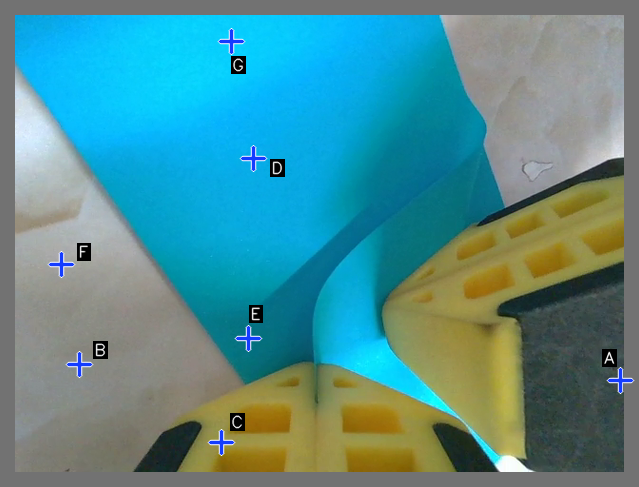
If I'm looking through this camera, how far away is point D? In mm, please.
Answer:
Maybe 83 mm.
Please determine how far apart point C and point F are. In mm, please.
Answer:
Looks like 43 mm.
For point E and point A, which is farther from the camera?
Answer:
Point E, by depth.
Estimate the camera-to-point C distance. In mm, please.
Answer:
It's about 59 mm away.
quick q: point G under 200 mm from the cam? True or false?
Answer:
True
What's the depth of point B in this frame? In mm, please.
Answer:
Approximately 71 mm.
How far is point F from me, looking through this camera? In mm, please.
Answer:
About 69 mm.
